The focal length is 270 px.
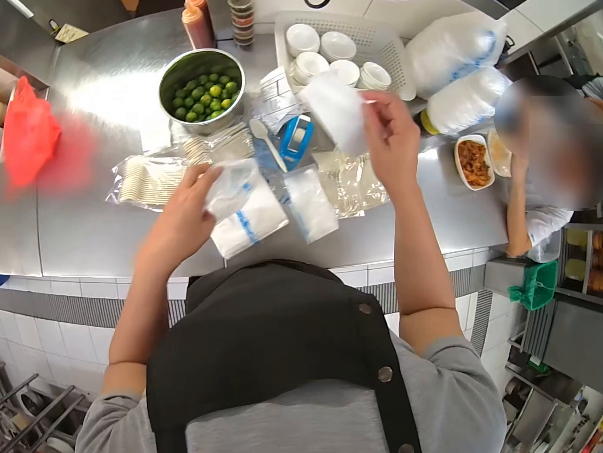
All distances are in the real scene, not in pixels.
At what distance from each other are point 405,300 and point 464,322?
6.208 feet

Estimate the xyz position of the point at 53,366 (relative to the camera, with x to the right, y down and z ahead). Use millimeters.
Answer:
(-1839, 1113, 1167)

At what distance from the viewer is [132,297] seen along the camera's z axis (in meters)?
0.30

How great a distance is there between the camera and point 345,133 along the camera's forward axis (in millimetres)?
346

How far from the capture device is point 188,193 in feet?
1.05

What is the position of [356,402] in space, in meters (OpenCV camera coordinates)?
(0.052, 0.145, 0.188)

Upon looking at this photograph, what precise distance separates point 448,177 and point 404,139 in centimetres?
47.9

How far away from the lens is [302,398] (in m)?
0.19

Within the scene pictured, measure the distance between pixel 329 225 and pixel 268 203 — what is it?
0.449 feet

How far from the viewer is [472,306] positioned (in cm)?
177.9

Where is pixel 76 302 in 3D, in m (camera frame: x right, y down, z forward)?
(-1.424, 0.507, 1.230)

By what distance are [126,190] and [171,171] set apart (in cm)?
11.8

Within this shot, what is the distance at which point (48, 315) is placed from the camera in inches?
46.26

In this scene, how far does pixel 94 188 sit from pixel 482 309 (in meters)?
2.50

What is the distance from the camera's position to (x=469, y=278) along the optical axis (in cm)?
175.6

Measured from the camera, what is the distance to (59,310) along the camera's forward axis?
3.907 ft

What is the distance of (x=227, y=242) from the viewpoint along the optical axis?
0.54 metres

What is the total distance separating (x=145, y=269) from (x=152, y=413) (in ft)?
0.63
